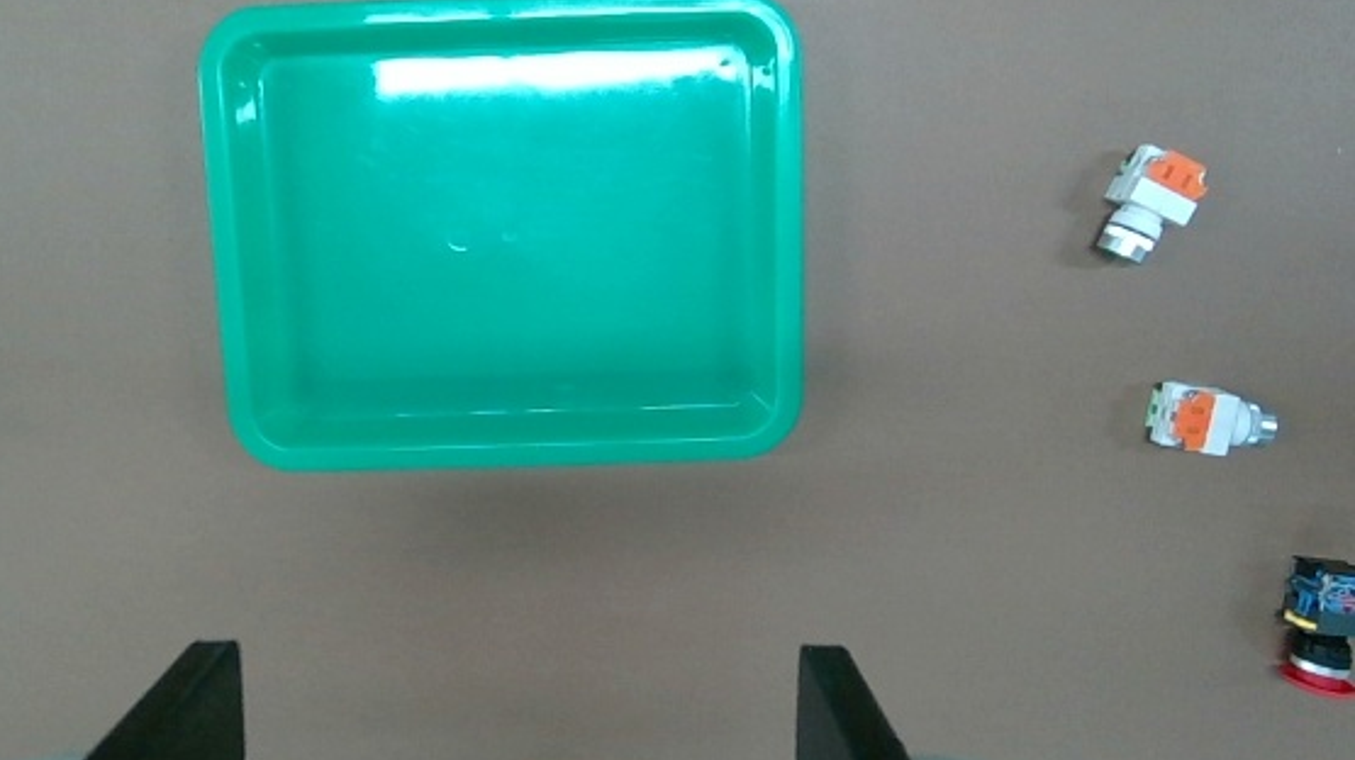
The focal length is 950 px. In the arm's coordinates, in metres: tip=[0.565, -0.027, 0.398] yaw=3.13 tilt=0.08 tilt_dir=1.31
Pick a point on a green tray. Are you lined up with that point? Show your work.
Green tray: pixel (508, 220)
Where the gripper would land: (579, 300)
Gap right in the image ≈ -0.042 m
Gap up in the image ≈ 0.049 m
Image right, in the arm's axes = (cos(yaw), sin(yaw)) = (cos(3.13), sin(3.13)) = (-1.000, 0.012)
Image up, in the arm's axes = (-sin(yaw), cos(yaw)) = (-0.012, -1.000)
Move = gap right × image right + gap up × image up = -0.042 × (-1.000, 0.012) + 0.049 × (-0.012, -1.000) = (0.041, -0.050) m
New position = tip + move = (0.565, -0.027) + (0.041, -0.050) = (0.606, -0.077) m
Length of the move = √(0.041² + (-0.050)²) = 0.065 m
Lined up (within 0.02 m)? 0.065 ≥ 0.02, so no
